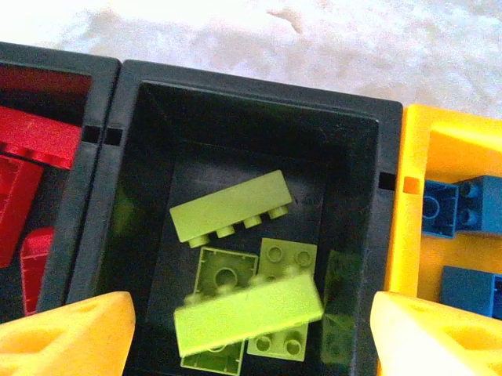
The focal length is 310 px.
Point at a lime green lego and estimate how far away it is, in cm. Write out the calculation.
Pixel: (241, 203)
Edge pixels: (176, 230), (288, 190)
Apparent size = √((288 - 176)² + (230 - 190)²) = 119 px
Real size ≈ 6.3 cm
Depth = focal length × real size / apparent size = 310 × 6.3 / 119 = 16.4 cm
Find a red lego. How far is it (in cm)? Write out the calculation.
Pixel: (30, 136)
Edge pixels: (30, 158), (41, 116)
Apparent size = √((41 - 30)² + (158 - 116)²) = 43 px
Real size ≈ 2.4 cm
Depth = focal length × real size / apparent size = 310 × 2.4 / 43 = 17.3 cm
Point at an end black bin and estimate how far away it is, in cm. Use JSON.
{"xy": [190, 133], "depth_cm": 18.6}
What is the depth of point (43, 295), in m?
0.117
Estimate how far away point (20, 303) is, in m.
0.188
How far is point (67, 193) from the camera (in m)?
0.122
